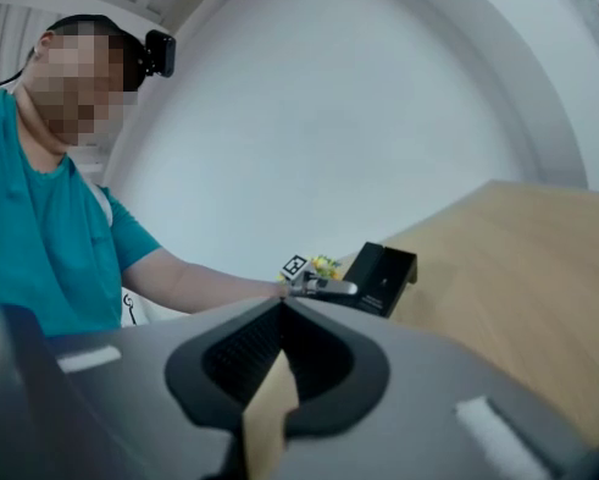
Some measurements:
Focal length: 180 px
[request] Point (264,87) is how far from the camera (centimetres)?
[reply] Roughly 67.3 cm
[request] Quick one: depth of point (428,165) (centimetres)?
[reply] Roughly 60.1 cm
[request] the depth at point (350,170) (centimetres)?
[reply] Roughly 70.6 cm
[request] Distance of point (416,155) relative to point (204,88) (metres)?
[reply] Roughly 1.140 m
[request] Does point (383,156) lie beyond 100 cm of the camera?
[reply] Nope
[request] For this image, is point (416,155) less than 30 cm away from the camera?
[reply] Nope
